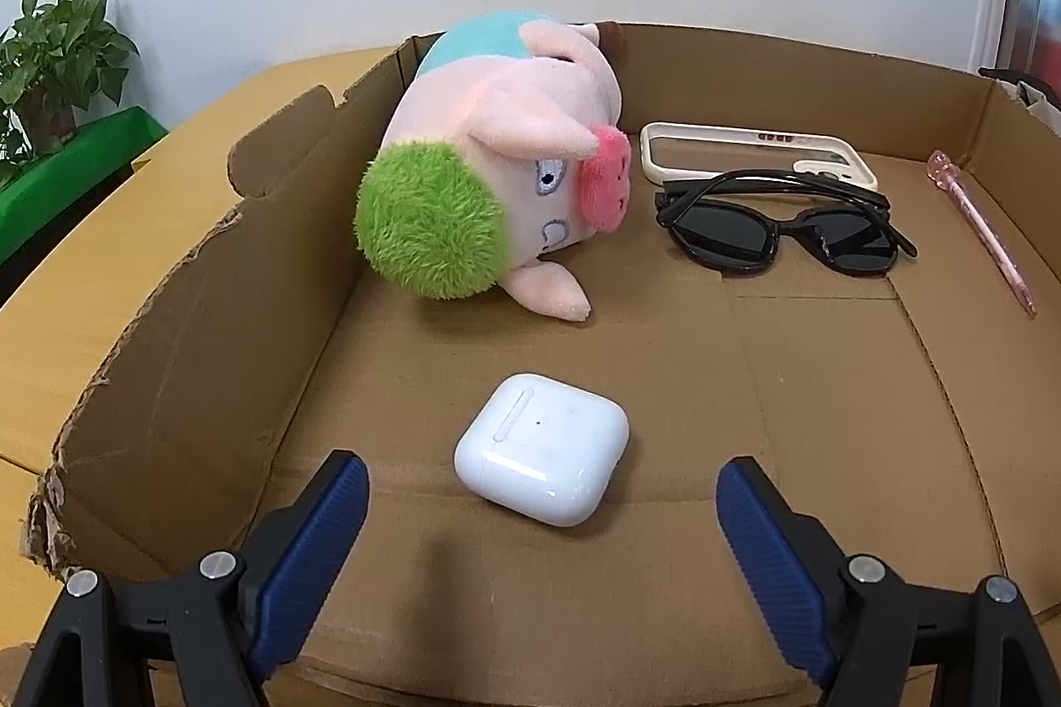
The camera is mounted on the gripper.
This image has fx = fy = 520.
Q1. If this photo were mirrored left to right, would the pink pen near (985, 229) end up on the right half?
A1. no

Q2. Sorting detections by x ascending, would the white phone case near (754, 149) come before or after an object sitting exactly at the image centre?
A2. after

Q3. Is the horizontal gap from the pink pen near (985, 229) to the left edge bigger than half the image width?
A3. yes

